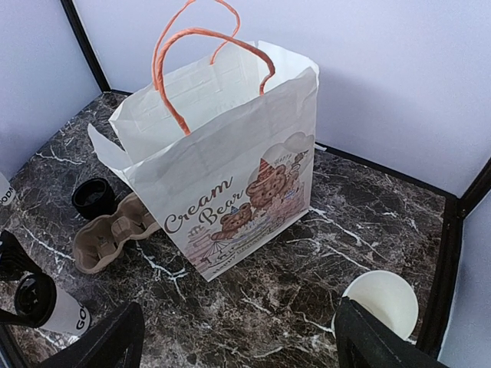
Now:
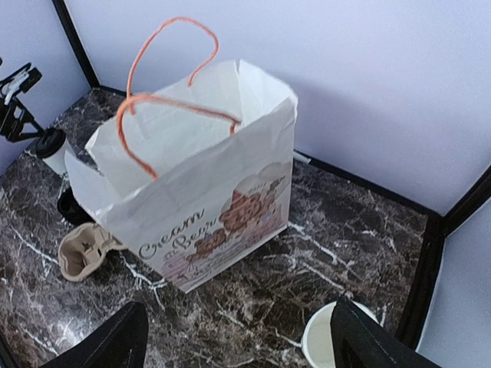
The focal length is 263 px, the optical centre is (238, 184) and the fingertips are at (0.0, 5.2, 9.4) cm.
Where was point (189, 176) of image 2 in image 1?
[220, 136]
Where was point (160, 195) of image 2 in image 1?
[191, 154]
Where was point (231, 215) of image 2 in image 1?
[257, 188]
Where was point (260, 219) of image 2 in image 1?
[284, 197]
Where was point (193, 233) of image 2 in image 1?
[220, 206]
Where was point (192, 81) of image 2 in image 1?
[213, 60]
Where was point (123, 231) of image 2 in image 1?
[151, 196]
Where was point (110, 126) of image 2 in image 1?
[134, 99]
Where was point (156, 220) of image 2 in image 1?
[185, 185]
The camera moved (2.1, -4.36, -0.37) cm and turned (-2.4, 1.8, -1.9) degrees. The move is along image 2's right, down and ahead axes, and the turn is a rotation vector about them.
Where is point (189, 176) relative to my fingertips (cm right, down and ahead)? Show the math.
Same point in image 1: (220, 136)
Lens distortion: small
With the camera's turn undone = (220, 136) rotated by (2.4, -1.8, 1.9) degrees = (213, 124)
Disparity in y = 124 - 176 = -52 px
Pixels from centre = 124 - 184 = -60 px
Depth = (focal length * move down - pixels from centre * move ahead) / disparity = (263 * (-4.36) - (-60) * (-0.37)) / (-52) = (-1146.68 - 22.2) / (-52) = -1168.88 / (-52) = 22.5 cm
Right of the camera = (x - centre x) * depth / focal length = (189 - 238) * 22.5 / 263 = -4.2 cm
Down from the camera = (y - centre y) * depth / focal length = (176 - 184) * 22.5 / 263 = -0.7 cm
From the fingertips = (right, down, depth) - fingertips = (-4.2, -0.7, 22.5) - (0.0, 5.2, 9.4) = (-4.2, -5.9, 13.1) cm
If I closed now, would that point be between the fingertips? no
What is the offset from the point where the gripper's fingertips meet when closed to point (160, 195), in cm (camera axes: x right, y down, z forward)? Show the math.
Same point in image 1: (191, 154)
Lens distortion: small
With the camera's turn undone = (191, 154) rotated by (2.4, -1.8, 1.9) degrees = (183, 141)
Disparity in y = 141 - 195 = -54 px
Pixels from centre = 141 - 184 = -43 px
Depth = (focal length * move down - pixels from centre * move ahead) / disparity = (263 * (-4.36) - (-43) * (-0.37)) / (-54) = (-1146.68 - 15.91) / (-54) = -1162.59 / (-54) = 21.5 cm
Right of the camera ≈ -6.5 cm
Down from the camera ≈ 0.9 cm
From the fingertips = (right, down, depth) - fingertips = (-6.5, 0.9, 21.5) - (0.0, 5.2, 9.4) = (-6.5, -4.3, 12.1) cm
If I closed now, would that point be between the fingertips? no
